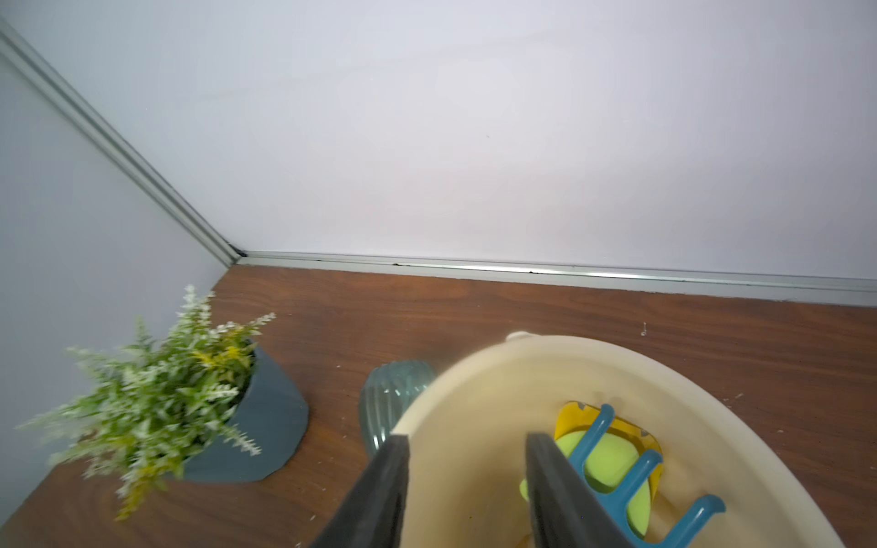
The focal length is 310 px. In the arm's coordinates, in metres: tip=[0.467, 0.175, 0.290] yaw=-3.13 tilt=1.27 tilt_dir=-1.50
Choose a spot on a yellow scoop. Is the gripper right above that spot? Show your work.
Yellow scoop: at (571, 417)
Spot straight below the gripper: below the image
Error right in the image ≈ 0.052 m
Error up in the image ≈ 0.051 m
Image right, in the arm's axes = (cos(yaw), sin(yaw)) = (cos(-3.13), sin(-3.13)) = (-1.000, -0.012)
Image up, in the arm's axes = (-sin(yaw), cos(yaw)) = (0.012, -1.000)
Move = error right * image right + error up * image up = 0.052 * (-1.000, -0.012) + 0.051 * (0.012, -1.000) = (-0.051, -0.052) m
New position = tip + move = (0.467, 0.175) + (-0.051, -0.052) = (0.416, 0.123) m
Distance to move = sqrt((-0.051)^2 + (-0.052)^2) = 0.073 m
Lined up (within 0.02 m)? 0.073 >= 0.02, so no
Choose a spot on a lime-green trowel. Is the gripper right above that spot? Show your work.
Lime-green trowel: at (612, 458)
Spot straight below the gripper: below the image
Error right in the image ≈ 0.066 m
Error up in the image ≈ 0.024 m
Image right, in the arm's axes = (cos(yaw), sin(yaw)) = (cos(-3.13), sin(-3.13)) = (-1.000, -0.012)
Image up, in the arm's axes = (-sin(yaw), cos(yaw)) = (0.012, -1.000)
Move = error right * image right + error up * image up = 0.066 * (-1.000, -0.012) + 0.024 * (0.012, -1.000) = (-0.066, -0.025) m
New position = tip + move = (0.467, 0.175) + (-0.066, -0.025) = (0.401, 0.150) m
Distance to move = sqrt((-0.066)^2 + (-0.025)^2) = 0.071 m
Lined up (within 0.02 m)? 0.071 >= 0.02, so no
